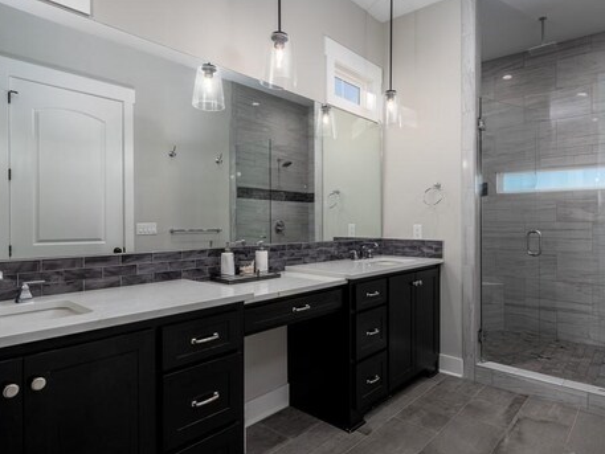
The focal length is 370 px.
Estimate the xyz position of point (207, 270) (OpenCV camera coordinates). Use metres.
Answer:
(-0.52, 0.24, 2.09)

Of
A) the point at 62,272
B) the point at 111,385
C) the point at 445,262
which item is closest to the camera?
the point at 111,385

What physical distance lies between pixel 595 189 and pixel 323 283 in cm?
294

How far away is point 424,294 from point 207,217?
1653 millimetres

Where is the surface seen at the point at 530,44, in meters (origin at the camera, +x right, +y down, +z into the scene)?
(2.28, -1.82, 3.59)

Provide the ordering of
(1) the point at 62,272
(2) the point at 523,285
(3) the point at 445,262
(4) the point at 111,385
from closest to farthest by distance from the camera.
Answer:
(4) the point at 111,385, (1) the point at 62,272, (3) the point at 445,262, (2) the point at 523,285

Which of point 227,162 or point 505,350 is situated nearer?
point 227,162

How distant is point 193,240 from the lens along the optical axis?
6.69 feet

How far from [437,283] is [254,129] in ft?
5.91

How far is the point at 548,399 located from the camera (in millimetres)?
2387

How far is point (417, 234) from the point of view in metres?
3.09

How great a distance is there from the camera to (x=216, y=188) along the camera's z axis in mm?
2143

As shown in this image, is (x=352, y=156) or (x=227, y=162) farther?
(x=352, y=156)

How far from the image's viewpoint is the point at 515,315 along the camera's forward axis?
11.8ft

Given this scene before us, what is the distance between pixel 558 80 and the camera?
3514mm

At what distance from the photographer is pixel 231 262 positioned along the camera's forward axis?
6.88 ft

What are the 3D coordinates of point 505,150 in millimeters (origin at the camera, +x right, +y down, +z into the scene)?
(1867, -705, 3306)

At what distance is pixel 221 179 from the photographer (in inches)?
85.4

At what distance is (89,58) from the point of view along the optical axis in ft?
5.56

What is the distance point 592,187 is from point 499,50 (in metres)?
1.65

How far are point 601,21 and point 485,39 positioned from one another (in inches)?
37.1

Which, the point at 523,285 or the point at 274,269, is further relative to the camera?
the point at 523,285

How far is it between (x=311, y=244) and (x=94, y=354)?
1756mm
